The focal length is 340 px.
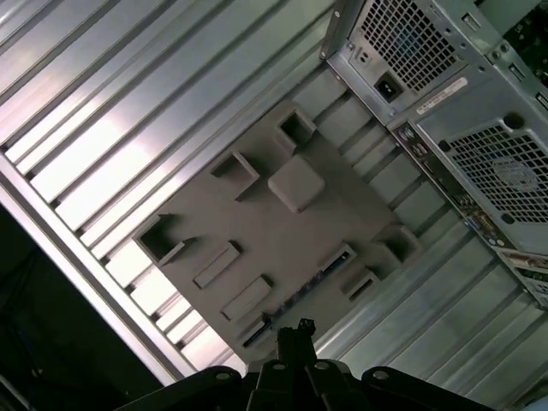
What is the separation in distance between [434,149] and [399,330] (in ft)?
0.625

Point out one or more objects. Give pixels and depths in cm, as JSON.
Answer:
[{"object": "grey tray", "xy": [258, 214], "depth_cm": 34.9}]

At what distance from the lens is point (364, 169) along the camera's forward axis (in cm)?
35.8

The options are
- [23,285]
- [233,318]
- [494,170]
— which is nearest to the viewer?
[494,170]

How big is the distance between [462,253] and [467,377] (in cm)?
13.1

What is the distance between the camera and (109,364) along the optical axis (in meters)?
1.169

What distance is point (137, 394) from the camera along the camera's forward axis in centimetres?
116.8

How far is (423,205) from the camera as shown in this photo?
358 mm

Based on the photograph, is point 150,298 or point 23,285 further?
point 23,285

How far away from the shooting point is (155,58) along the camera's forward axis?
35.6cm

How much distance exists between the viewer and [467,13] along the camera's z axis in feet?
0.614

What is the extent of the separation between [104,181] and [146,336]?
0.556 feet

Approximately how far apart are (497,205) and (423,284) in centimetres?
11.6

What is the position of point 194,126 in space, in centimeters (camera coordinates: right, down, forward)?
(-8.3, -8.7, 35.6)

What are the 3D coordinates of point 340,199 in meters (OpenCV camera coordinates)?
(0.069, -0.011, 0.351)

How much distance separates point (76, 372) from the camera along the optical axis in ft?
3.835

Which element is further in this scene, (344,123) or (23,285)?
(23,285)

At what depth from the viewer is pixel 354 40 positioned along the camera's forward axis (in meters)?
0.307
